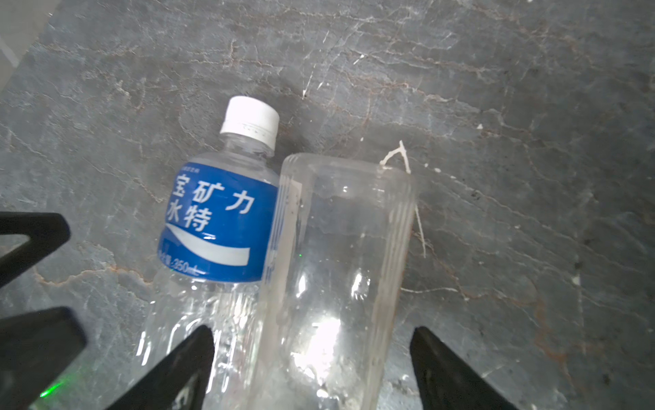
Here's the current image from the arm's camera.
What translation, in cm, carries the fingertip point onto the white squiggle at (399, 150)? Express it along the camera axes: x right, y down, z forward. (5.7, -8.3, 5.5)
Where does the white bottle lie, in cm, relative to the point between the gripper's closed fingertips? Use camera axes x right, y down, z forward. (-4.0, -5.1, 0.9)
